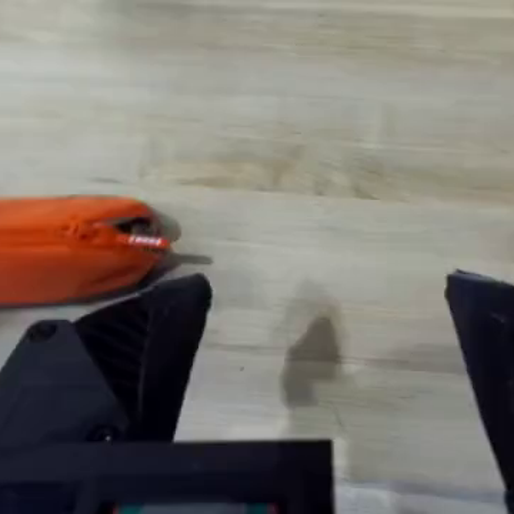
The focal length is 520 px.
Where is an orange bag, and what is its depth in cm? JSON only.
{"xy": [66, 249], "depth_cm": 35.2}
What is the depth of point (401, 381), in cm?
40.1
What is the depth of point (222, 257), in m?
0.432
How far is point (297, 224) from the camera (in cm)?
43.6
